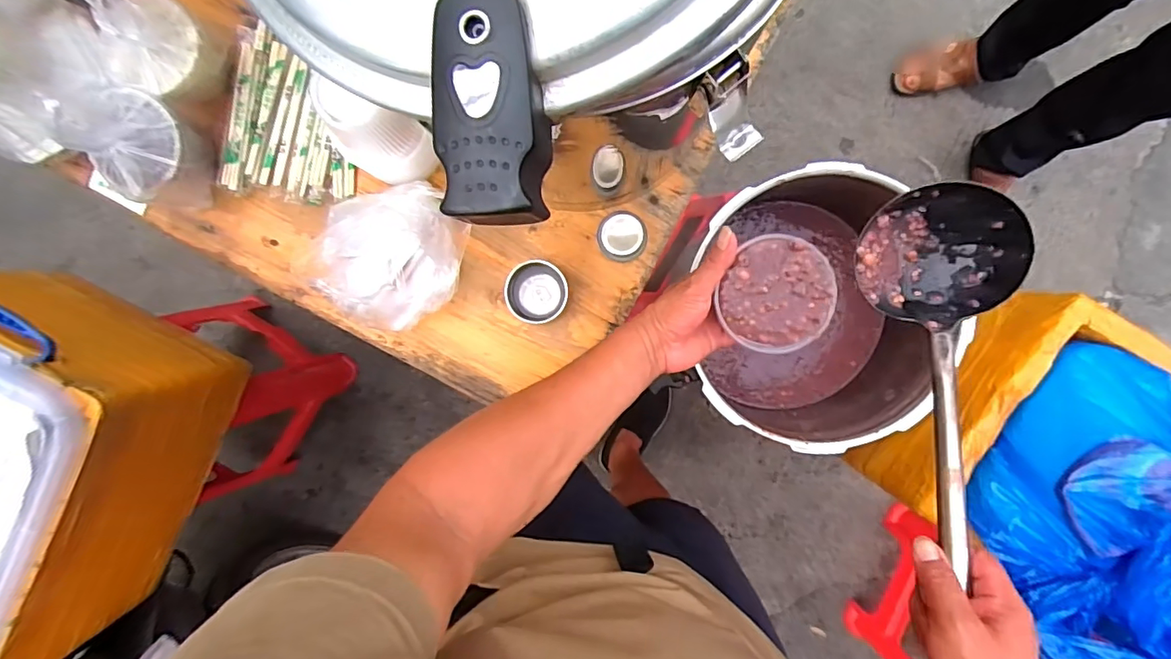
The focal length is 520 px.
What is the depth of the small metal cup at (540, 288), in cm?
60.9
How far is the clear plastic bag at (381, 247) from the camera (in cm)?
58.8
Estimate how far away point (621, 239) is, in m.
0.589
